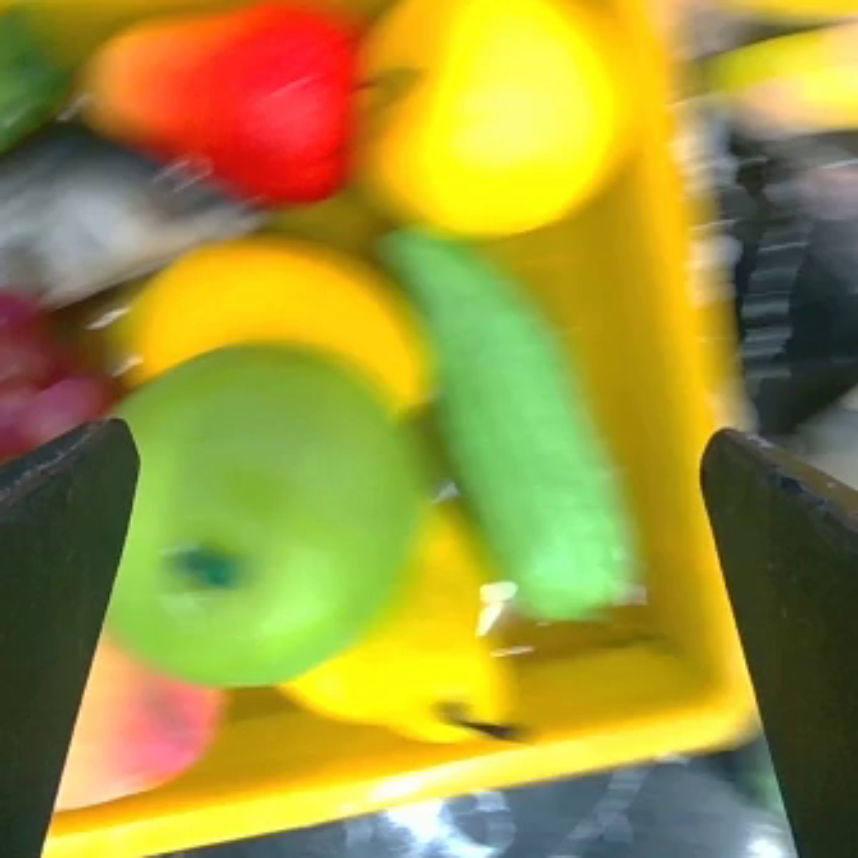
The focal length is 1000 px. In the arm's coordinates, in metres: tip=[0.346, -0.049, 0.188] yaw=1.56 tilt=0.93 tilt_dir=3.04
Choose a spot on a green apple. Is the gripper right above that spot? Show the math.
Green apple: at (264, 514)
Where the gripper would land: (380, 436)
Error right in the image ≈ -0.025 m
Error up in the image ≈ -0.015 m
Image right, in the arm's axes = (cos(yaw), sin(yaw)) = (cos(1.56), sin(1.56)) = (0.011, 1.000)
Image up, in the arm's axes = (-sin(yaw), cos(yaw)) = (-1.000, 0.011)
Move = error right · image right + error up · image up = -0.025 · (0.011, 1.000) + (-0.015) · (-1.000, 0.011) = (0.015, -0.025) m
Goal = tip + move = (0.346, -0.049) + (0.015, -0.025) = (0.361, -0.074) m
Length of the move = √(0.015² + (-0.025)²) = 0.029 m
Lined up (within 0.02 m)? 0.029 ≥ 0.02, so no
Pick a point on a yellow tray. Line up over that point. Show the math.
Yellow tray: at (685, 374)
Where the gripper would land: (380, 436)
Error right in the image ≈ 0.092 m
Error up in the image ≈ 0.017 m
Image right, in the arm's axes = (cos(yaw), sin(yaw)) = (cos(1.56), sin(1.56)) = (0.011, 1.000)
Image up, in the arm's axes = (-sin(yaw), cos(yaw)) = (-1.000, 0.011)
Move = error right · image right + error up · image up = 0.092 · (0.011, 1.000) + 0.017 · (-1.000, 0.011) = (-0.016, 0.092) m
Goal = tip + move = (0.346, -0.049) + (-0.016, 0.092) = (0.330, 0.043) m
Length of the move = √((-0.016)² + 0.092²) = 0.093 m
Lined up to begin with (within 0.02 m)? 0.093 ≥ 0.02, so no
